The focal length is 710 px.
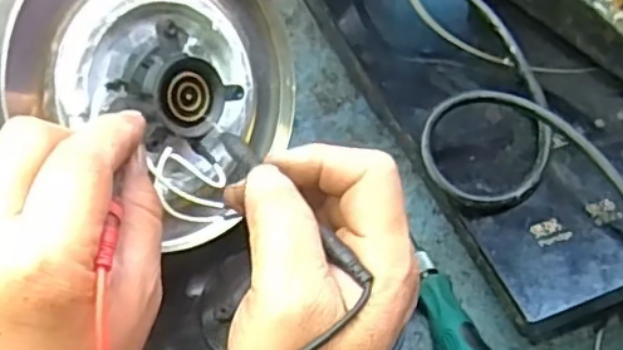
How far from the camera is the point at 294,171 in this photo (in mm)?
297

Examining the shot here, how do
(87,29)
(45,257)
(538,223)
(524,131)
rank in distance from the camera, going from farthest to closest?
(524,131) → (538,223) → (87,29) → (45,257)

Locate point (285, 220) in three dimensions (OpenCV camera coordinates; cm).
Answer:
(-1.0, 1.8, 27.5)

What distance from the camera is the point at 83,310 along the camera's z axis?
25.4 centimetres

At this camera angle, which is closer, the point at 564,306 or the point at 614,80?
the point at 564,306

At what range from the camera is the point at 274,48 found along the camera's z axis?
1.342ft

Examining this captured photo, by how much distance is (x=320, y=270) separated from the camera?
0.889ft

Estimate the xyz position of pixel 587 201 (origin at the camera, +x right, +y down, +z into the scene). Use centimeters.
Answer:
(14.6, 1.4, 37.1)

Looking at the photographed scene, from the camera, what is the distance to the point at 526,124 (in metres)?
0.407

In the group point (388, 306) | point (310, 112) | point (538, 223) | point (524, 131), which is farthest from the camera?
point (310, 112)

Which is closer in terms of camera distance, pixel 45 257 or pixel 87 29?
pixel 45 257

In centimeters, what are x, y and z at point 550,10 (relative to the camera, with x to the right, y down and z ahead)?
(14.7, -9.9, 44.4)

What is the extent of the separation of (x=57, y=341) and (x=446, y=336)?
200mm

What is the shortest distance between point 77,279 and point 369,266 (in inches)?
4.24

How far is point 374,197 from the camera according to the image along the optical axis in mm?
285

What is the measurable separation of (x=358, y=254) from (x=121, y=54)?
0.155m

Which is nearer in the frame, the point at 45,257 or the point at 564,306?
the point at 45,257

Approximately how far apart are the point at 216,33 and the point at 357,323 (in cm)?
18.1

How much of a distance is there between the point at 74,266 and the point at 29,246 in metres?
0.016

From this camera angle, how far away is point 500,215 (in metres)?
0.371

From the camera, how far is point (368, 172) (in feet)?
0.944

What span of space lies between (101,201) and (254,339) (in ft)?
0.248

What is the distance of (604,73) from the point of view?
43.2 centimetres
